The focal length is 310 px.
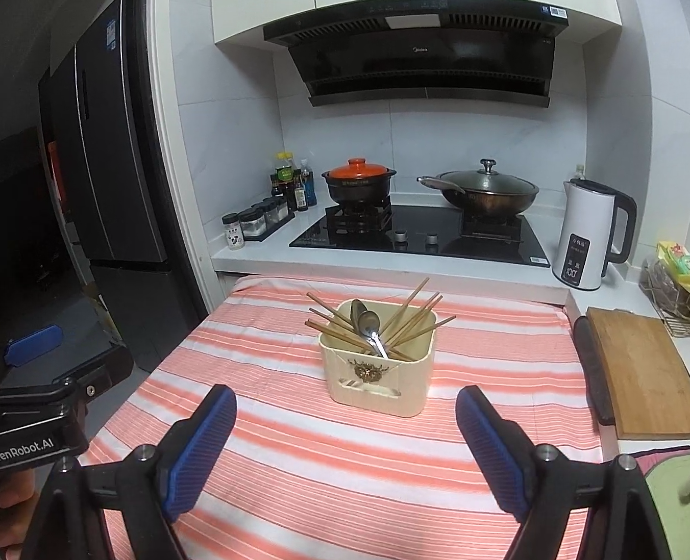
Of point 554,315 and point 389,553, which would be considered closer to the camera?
point 389,553

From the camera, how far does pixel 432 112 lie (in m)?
1.044

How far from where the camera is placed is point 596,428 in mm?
337

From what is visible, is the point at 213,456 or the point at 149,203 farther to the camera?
the point at 149,203

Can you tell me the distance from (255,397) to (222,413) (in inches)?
17.59

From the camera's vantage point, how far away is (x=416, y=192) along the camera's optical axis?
1.228 meters

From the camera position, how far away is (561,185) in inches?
38.39

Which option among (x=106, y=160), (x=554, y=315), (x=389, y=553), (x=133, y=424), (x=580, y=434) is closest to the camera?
(x=389, y=553)

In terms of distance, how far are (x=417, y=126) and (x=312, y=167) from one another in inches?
19.27

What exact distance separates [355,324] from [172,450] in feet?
1.402

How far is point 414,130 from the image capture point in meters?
1.101

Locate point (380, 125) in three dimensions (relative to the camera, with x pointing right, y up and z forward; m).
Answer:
(0.141, 0.615, 1.135)

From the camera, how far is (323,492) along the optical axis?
1.150 feet

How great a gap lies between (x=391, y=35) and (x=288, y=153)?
0.650m

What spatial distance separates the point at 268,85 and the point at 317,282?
3.007 feet

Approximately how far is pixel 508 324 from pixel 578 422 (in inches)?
11.03

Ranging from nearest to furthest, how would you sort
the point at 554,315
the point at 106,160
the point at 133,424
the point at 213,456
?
the point at 213,456 < the point at 133,424 < the point at 554,315 < the point at 106,160

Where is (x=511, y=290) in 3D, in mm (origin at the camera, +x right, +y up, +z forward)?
(391, -20, 664)

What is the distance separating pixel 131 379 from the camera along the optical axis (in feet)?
5.075

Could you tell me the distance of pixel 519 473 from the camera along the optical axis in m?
0.068

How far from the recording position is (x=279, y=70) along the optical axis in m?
1.127

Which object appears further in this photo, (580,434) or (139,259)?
(139,259)

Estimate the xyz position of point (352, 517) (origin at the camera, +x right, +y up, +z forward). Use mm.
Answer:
(10, -300, 315)
